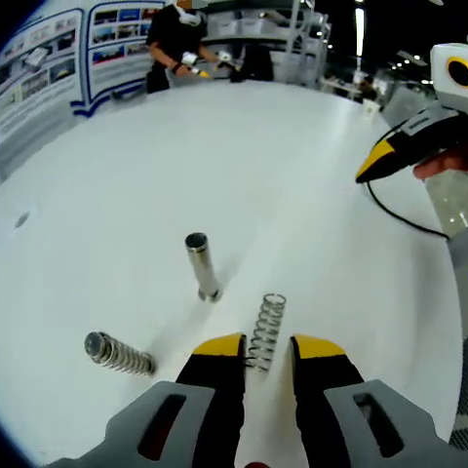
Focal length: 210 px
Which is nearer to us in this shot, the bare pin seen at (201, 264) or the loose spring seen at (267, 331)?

bare pin

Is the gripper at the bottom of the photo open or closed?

The gripper is open, with a gap between its two fingers.

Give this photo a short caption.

Gripper reaching for small metal parts

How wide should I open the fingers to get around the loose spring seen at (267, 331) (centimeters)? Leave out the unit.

1.6

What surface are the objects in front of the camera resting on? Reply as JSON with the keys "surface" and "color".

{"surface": "table", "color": "white"}

